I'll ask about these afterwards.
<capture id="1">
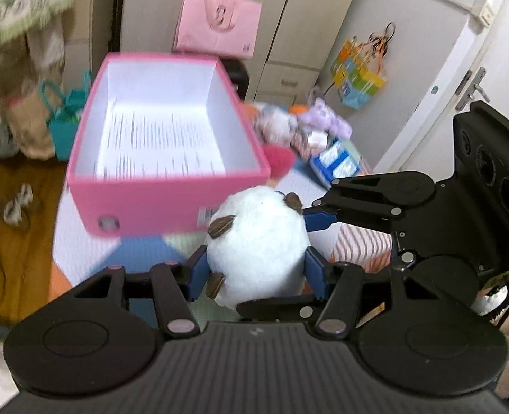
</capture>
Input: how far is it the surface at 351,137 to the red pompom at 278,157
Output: Approximately 86.3 cm.
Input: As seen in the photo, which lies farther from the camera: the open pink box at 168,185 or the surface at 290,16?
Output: The surface at 290,16.
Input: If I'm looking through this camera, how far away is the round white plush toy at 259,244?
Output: Approximately 13.9 cm.
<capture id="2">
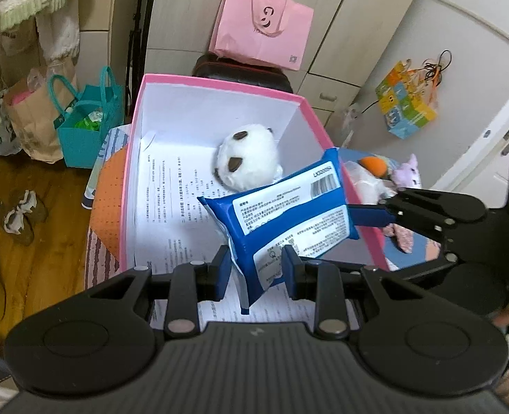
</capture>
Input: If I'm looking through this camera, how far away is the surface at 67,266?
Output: Approximately 74.4 cm.
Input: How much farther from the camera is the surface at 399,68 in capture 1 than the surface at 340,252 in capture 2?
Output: 54.1 cm.
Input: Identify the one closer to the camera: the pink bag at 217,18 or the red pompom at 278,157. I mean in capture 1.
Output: The red pompom.
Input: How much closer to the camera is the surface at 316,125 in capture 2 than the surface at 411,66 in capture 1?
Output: 44.5 cm.
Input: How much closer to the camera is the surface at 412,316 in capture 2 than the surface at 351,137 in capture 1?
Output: 106.2 cm.
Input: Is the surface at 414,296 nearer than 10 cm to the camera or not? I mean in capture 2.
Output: Yes.
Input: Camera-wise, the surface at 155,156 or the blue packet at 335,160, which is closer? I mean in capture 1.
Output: The surface at 155,156.
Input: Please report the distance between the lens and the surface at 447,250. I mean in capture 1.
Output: Approximately 11.5 cm.
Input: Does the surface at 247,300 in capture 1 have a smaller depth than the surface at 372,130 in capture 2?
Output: Yes.
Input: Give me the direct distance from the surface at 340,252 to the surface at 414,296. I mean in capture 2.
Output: Approximately 18.7 cm.
